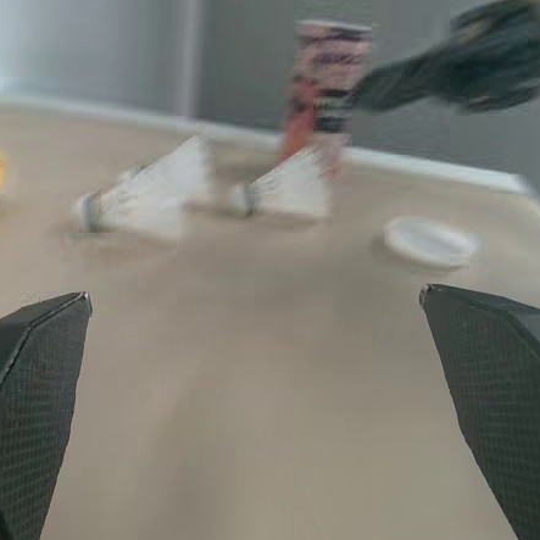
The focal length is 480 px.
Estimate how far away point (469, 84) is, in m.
0.264
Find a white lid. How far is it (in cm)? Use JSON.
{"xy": [426, 241], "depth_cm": 36.9}
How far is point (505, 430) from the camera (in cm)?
7.3
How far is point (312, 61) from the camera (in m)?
0.425
